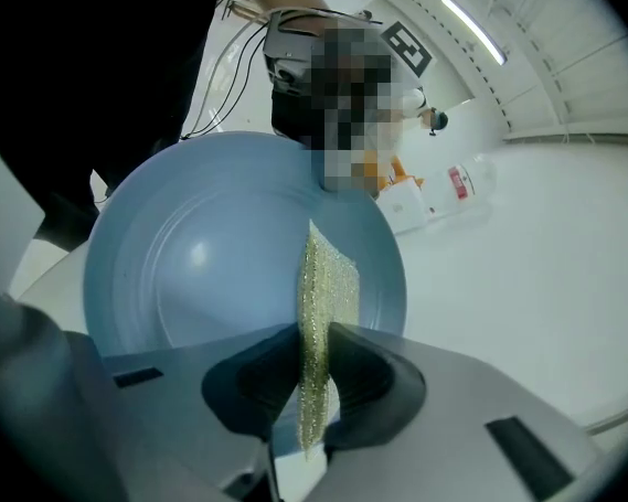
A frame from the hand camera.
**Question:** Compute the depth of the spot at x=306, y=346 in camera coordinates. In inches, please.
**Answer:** 3.8 in

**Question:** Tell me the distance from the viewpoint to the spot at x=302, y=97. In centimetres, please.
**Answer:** 13.2 cm

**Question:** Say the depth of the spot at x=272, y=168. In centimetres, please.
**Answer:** 13.3 cm

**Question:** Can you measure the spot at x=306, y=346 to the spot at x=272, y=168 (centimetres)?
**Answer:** 13.9 cm

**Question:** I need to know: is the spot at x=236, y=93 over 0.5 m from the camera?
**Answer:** yes

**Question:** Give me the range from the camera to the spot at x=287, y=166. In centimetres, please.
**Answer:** 13.8 cm

